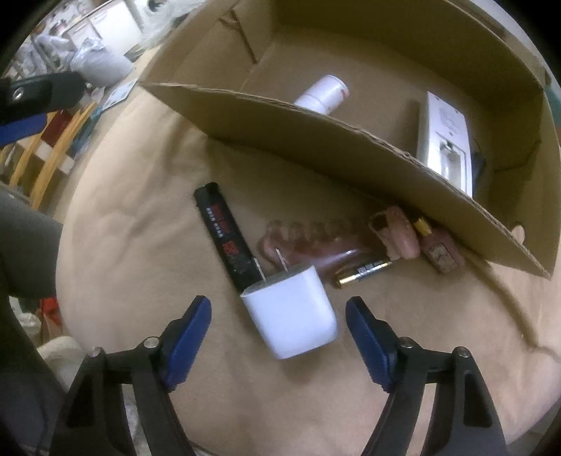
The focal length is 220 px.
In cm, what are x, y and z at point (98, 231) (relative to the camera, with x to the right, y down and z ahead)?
(-17.3, -1.1, 15.3)

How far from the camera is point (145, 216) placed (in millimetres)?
152

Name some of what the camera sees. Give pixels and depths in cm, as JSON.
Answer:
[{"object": "box wall", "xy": [351, 147], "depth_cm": 8.1}, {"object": "battery", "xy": [365, 274], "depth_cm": 13.4}, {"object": "black lighter", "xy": [226, 233], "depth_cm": 13.8}, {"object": "small pink bottle", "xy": [437, 249], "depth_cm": 12.3}, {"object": "white plug adapter", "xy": [293, 312], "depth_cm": 10.1}]

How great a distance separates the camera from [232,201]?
0.493 ft

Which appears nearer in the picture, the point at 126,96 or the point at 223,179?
the point at 223,179

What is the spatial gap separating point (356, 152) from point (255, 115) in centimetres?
4.8

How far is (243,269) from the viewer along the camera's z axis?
133mm

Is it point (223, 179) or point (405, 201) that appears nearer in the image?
point (405, 201)

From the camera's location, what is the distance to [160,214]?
5.95 inches

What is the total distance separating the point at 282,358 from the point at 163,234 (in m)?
0.121

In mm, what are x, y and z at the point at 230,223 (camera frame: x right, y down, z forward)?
(-32, -13, 141)

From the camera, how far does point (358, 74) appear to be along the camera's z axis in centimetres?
14.8

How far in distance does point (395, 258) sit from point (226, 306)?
11.6 centimetres

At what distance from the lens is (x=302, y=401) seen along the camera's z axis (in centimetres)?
11.6

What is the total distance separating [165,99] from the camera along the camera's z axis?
9.5cm

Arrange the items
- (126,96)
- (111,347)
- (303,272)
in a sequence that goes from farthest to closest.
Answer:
(126,96) > (111,347) > (303,272)

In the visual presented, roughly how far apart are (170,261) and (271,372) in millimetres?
104

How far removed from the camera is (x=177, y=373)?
0.214 feet
